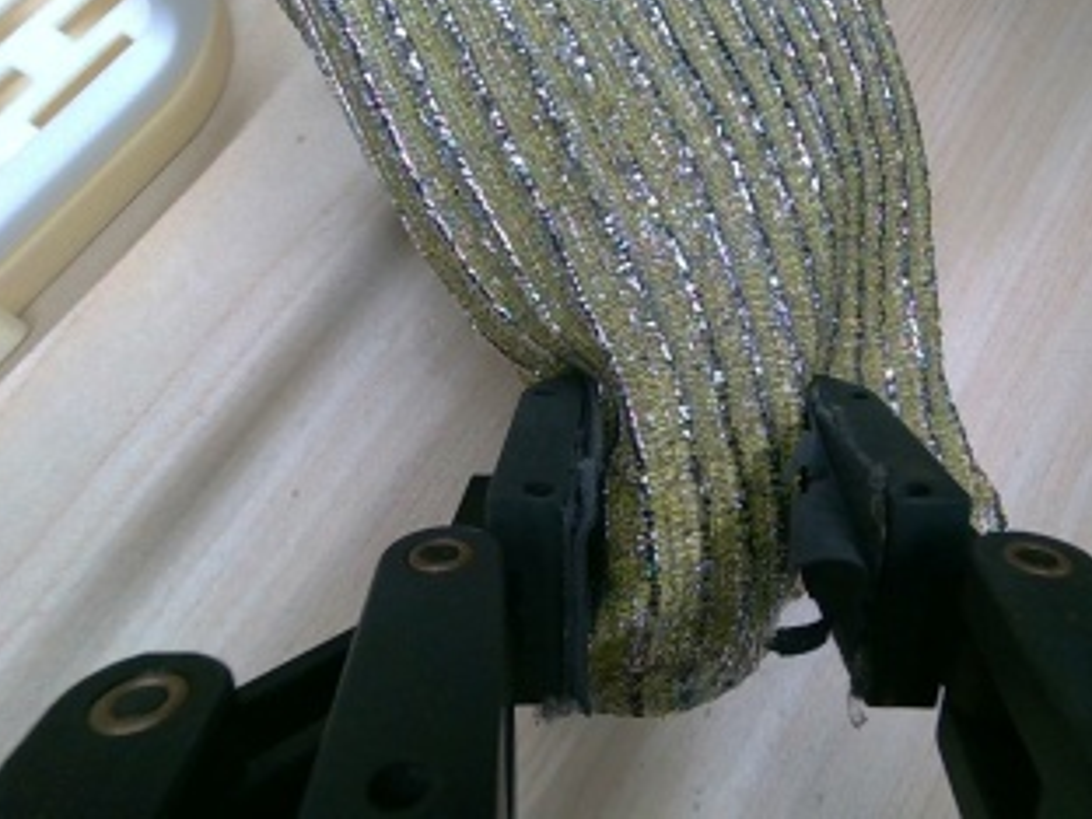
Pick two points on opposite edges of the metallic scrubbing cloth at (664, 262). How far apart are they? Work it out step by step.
True size ≈ 6.5 cm
Opposite edges: (492, 339), (918, 149)
Apparent size = √((918 − 492)² + (339 − 149)²) = 466 px
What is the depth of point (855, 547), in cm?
7.6
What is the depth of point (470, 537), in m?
0.071
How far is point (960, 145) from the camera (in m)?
0.164
